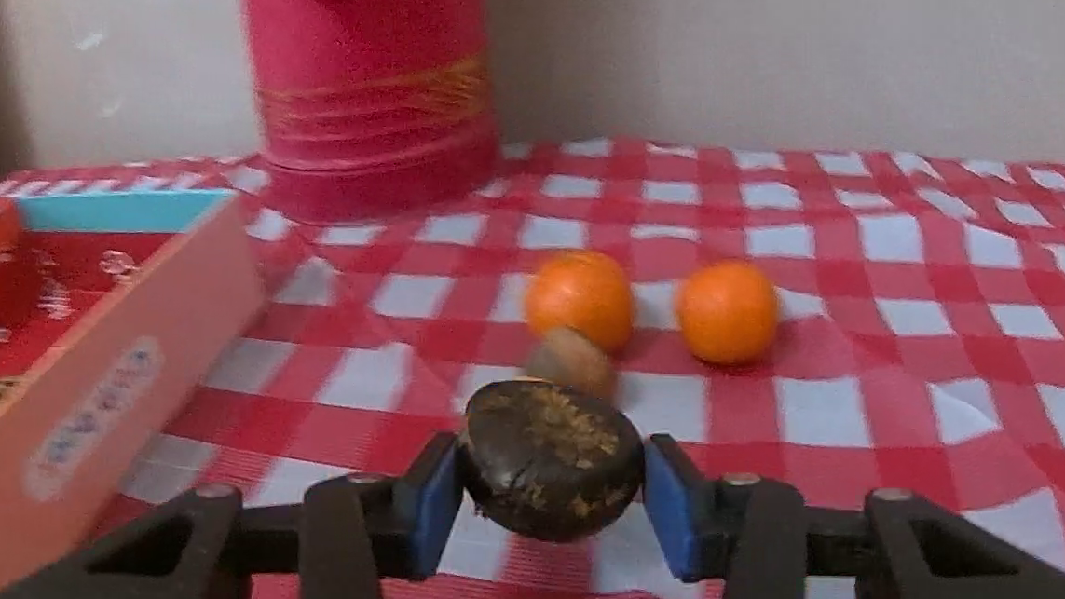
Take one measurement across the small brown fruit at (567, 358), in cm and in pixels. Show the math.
True size ≈ 2.8 cm
Endpoints: (533, 348), (616, 374)
Apparent size = √((616 − 533)² + (374 − 348)²) = 87 px
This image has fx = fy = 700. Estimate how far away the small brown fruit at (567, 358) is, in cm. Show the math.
Distance = focal length × true size / apparent size = 700 × 2.8 / 87 = 22.5 cm
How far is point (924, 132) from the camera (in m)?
0.437
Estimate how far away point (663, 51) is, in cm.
44.8
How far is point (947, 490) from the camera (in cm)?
18.3
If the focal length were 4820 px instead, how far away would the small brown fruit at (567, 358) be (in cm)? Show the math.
Distance = focal length × true size / apparent size = 4820 × 2.8 / 87 = 155.1 cm
